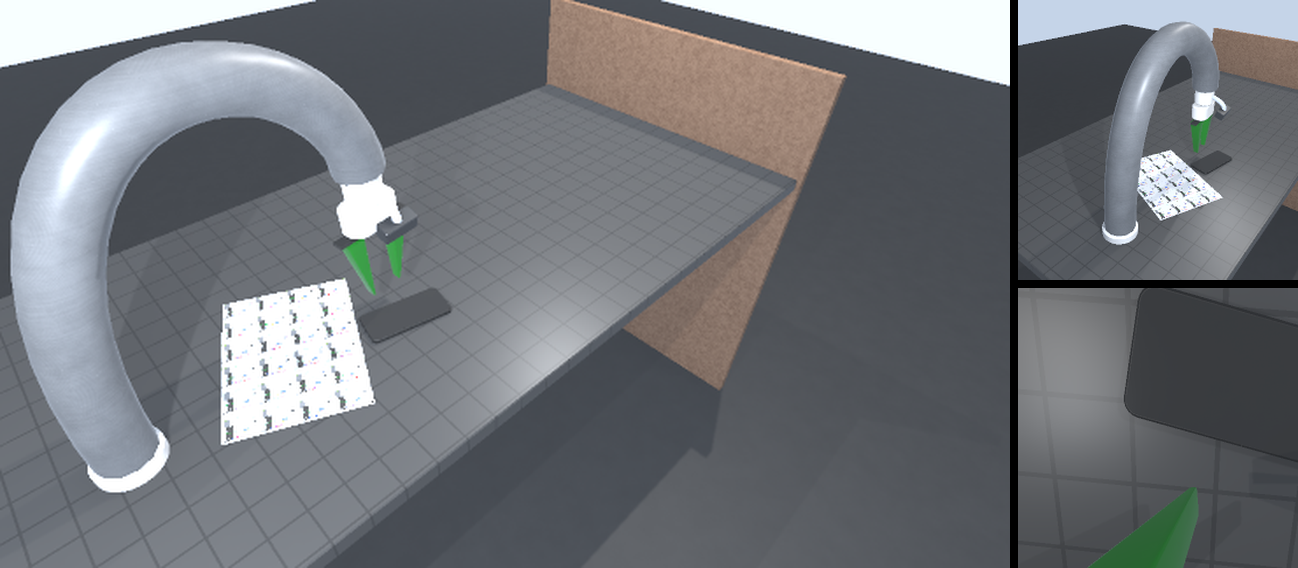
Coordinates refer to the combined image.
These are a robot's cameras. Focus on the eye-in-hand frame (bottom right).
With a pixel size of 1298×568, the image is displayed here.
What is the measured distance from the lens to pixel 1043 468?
8.90 inches

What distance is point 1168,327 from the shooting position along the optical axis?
17.4 cm

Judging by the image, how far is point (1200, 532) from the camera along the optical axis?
0.656ft

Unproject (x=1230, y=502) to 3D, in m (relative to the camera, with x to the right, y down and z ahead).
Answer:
(0.046, 0.047, 0.189)

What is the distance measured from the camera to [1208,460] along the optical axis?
189mm

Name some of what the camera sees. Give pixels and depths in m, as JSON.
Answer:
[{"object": "phone", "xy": [1259, 382], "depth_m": 0.162}]

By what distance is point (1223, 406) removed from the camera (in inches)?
6.75

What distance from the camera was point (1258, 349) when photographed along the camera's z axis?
0.524 feet

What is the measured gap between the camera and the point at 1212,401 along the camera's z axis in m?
0.173

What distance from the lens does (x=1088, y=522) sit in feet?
0.738
